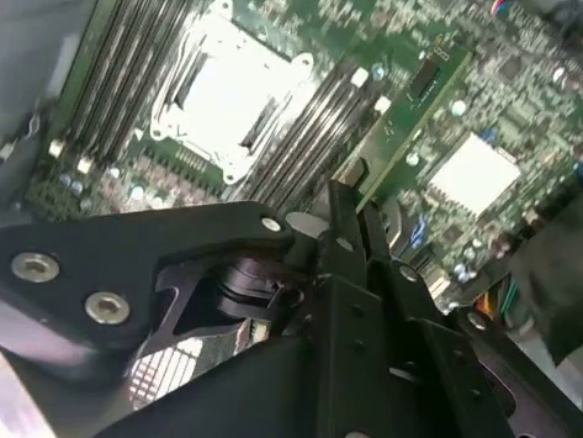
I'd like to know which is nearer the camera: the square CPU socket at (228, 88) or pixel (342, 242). pixel (342, 242)
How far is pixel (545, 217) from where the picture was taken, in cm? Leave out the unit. 32.5
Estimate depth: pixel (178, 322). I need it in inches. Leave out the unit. 3.9
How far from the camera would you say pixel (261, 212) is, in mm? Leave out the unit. 117
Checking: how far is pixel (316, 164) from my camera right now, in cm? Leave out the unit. 32.8
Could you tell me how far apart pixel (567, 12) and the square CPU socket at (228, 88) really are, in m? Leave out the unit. 0.198
